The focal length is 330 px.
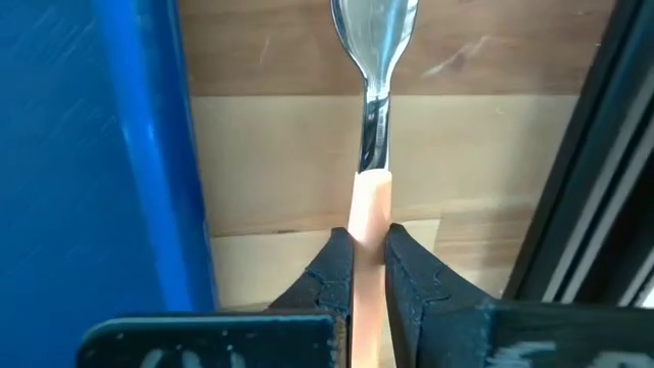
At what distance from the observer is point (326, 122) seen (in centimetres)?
11.1

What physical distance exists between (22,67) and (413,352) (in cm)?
11.4

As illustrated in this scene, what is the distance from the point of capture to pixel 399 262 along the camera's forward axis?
79mm

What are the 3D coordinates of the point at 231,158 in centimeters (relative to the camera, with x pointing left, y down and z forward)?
(3.3, -0.9, 10.9)

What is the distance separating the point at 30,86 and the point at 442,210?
0.471ft

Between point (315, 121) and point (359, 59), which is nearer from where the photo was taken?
point (359, 59)

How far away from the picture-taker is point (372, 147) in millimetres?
95

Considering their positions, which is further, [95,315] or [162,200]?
[95,315]

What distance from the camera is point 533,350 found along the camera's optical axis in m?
0.036

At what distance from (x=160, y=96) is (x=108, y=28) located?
0.024 meters

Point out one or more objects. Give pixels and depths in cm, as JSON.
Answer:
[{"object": "fork", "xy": [372, 154], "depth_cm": 9.5}]

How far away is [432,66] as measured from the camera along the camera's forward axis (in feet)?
0.365

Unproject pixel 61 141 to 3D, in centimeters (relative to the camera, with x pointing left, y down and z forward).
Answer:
(7.7, -1.2, 9.3)

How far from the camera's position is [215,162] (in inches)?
4.27

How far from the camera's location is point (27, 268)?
0.109 m

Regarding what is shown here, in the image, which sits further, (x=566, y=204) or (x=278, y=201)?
(x=566, y=204)

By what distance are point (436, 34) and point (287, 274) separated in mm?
105

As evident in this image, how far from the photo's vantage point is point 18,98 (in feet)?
0.282
